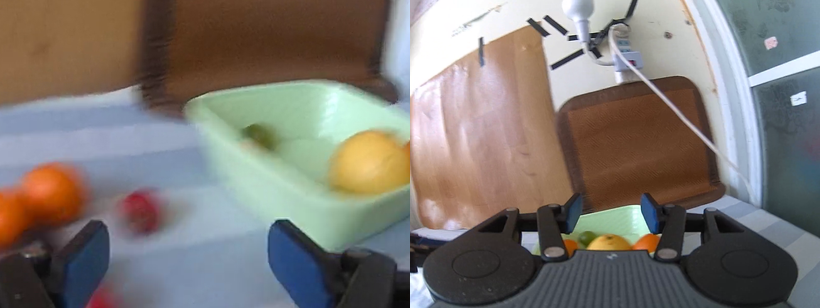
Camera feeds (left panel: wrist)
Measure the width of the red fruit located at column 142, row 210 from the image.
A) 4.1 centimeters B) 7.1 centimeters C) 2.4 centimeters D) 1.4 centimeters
C) 2.4 centimeters
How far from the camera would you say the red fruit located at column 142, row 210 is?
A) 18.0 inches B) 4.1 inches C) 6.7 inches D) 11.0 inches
D) 11.0 inches
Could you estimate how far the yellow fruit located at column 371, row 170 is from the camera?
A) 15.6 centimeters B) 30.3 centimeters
B) 30.3 centimeters
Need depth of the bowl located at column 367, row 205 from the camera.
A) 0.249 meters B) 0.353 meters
A) 0.249 meters
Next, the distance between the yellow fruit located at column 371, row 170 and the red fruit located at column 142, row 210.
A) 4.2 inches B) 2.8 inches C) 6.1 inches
C) 6.1 inches
